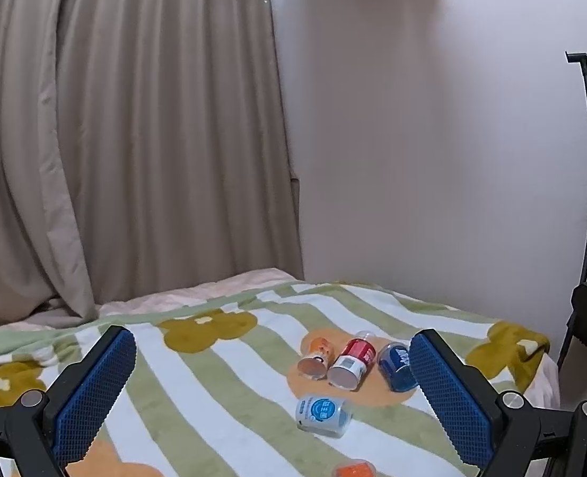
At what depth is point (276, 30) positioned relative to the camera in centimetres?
135.1

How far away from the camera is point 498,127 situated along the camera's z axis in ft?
2.343

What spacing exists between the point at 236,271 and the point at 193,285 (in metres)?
0.202

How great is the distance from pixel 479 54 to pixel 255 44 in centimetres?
100.6

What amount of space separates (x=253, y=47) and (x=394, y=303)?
124.3cm

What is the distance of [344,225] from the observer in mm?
1193

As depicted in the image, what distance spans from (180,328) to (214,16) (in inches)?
52.22

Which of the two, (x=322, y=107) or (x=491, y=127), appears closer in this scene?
(x=491, y=127)

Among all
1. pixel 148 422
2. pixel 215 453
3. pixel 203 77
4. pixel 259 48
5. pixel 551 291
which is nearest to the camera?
pixel 215 453

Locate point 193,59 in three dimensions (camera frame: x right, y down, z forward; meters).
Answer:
(-0.396, -0.728, 1.142)

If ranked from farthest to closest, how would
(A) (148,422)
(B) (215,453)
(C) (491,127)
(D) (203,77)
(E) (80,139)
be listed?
(D) (203,77) > (E) (80,139) > (C) (491,127) > (A) (148,422) > (B) (215,453)

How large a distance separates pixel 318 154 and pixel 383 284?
0.550 metres

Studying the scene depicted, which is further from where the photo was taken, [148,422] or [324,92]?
[324,92]

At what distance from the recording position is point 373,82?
1.009m

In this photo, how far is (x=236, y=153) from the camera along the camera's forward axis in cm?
127.2

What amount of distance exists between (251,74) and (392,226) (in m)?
0.900

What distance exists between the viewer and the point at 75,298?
0.712m

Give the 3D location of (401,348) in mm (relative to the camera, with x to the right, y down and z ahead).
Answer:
(199, 199, 552)

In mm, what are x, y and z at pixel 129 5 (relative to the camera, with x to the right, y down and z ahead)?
(-638, -943, 939)

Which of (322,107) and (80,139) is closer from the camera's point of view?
(80,139)

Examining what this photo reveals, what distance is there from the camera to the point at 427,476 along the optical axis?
31.4cm

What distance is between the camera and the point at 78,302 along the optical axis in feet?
2.346

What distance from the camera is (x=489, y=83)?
2.312ft
